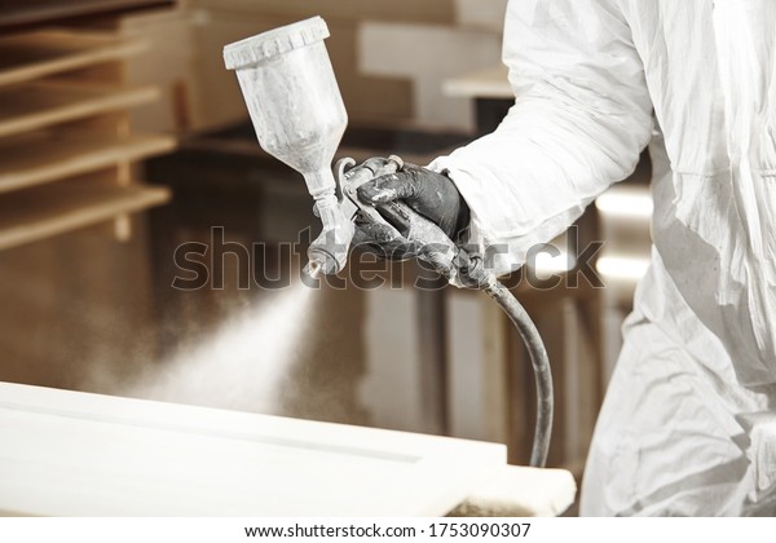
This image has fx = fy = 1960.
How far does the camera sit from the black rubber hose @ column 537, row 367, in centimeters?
214.5 centimeters.
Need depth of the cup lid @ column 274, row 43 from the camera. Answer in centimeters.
175.6 centimeters.
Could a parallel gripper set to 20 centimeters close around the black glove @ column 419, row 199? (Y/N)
Y.
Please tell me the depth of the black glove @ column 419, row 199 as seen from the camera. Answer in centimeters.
195.5 centimeters.
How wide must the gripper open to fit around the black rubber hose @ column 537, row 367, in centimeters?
1.7 centimeters.
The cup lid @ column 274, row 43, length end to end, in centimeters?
9.7 centimeters.
